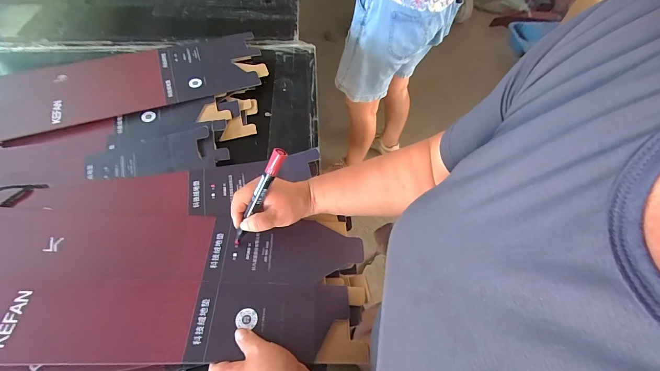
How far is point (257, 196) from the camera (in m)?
0.394
